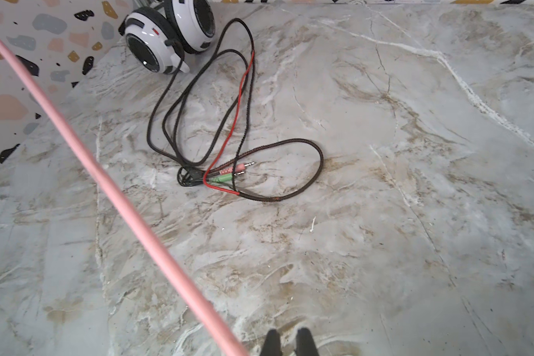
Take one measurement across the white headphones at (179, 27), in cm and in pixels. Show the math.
Actual size ~ 15.6 cm
Edges: (137, 57), (210, 7)
Apparent size = sqrt((210 - 137)**2 + (57 - 7)**2) = 88 px
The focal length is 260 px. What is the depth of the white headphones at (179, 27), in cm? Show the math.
Distance from the camera = focal length * actual size / apparent size = 260 * 15.6 / 88 = 46.1 cm
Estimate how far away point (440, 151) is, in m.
0.297
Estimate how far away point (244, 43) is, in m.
0.492
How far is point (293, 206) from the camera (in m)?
0.308
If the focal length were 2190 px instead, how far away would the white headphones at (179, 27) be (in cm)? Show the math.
Distance from the camera = focal length * actual size / apparent size = 2190 * 15.6 / 88 = 388.2 cm
